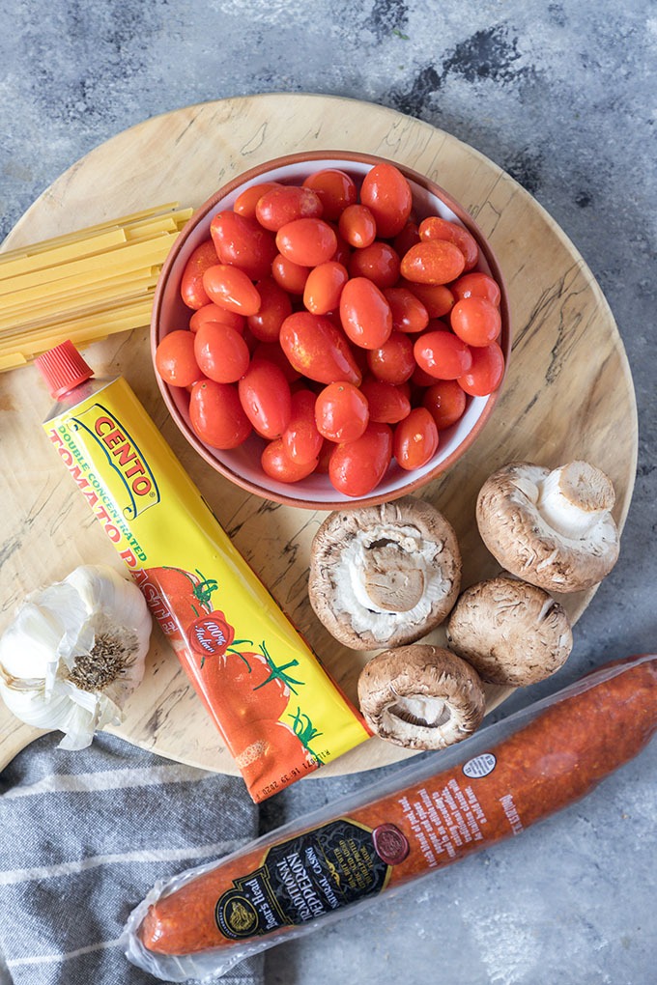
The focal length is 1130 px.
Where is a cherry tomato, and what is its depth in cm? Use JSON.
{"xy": [318, 349], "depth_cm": 36.2}
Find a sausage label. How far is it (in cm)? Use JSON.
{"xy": [307, 879], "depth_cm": 43.2}
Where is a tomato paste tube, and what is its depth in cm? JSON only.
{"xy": [199, 583], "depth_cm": 41.8}
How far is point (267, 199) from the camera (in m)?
0.366
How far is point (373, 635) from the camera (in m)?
0.414
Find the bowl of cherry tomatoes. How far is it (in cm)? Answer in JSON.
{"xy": [331, 329], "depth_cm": 36.7}
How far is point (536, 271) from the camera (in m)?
0.422
